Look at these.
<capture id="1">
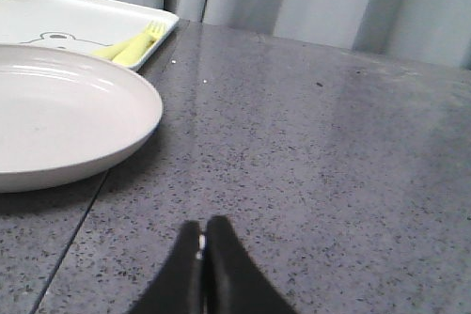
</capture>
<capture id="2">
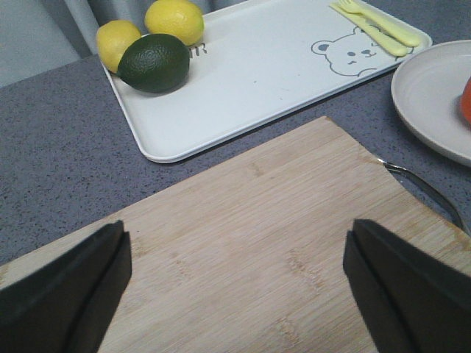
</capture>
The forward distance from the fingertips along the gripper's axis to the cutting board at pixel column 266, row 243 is 14.3 cm.
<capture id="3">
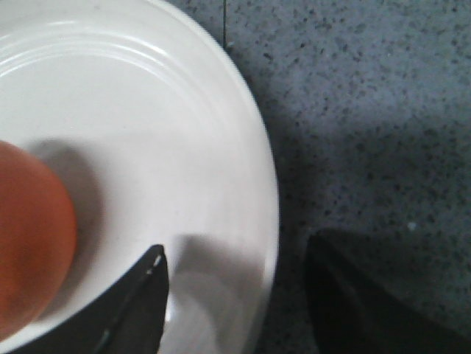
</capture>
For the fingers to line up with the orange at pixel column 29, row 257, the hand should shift 6.2 cm to the left.
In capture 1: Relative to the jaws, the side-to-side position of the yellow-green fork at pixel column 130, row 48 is 7.6 cm to the left.
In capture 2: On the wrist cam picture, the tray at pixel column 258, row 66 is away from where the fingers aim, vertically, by 2.4 cm up.
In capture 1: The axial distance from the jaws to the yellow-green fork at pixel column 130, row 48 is 39.0 cm.
